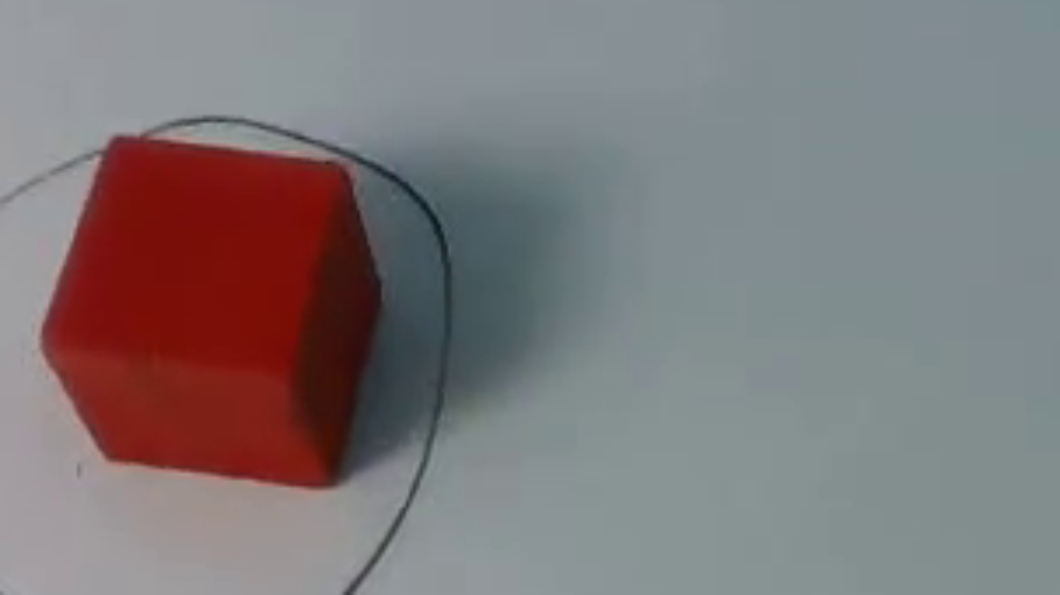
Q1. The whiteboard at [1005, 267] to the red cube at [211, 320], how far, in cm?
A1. around 17.6 centimeters

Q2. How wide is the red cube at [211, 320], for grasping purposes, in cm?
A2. around 6.8 centimeters

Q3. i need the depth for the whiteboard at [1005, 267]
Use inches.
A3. around 18.9 inches

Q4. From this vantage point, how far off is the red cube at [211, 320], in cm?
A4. around 41.2 centimeters

